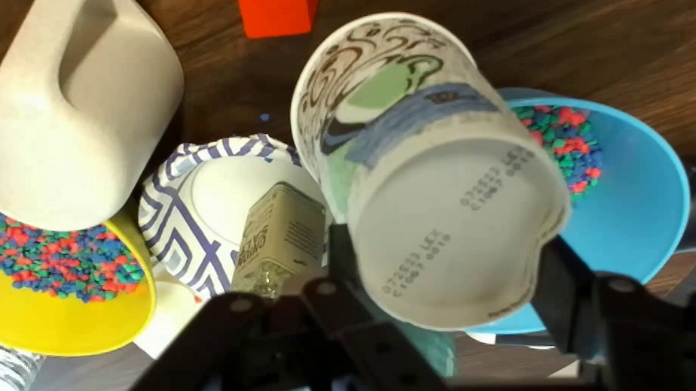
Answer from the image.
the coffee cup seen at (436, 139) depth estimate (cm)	14.2
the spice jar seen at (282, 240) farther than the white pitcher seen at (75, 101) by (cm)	9.4
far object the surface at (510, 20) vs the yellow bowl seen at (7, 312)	yellow bowl seen at (7, 312)
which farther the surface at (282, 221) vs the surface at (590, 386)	surface at (282, 221)
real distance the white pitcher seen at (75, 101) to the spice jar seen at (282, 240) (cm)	14.0
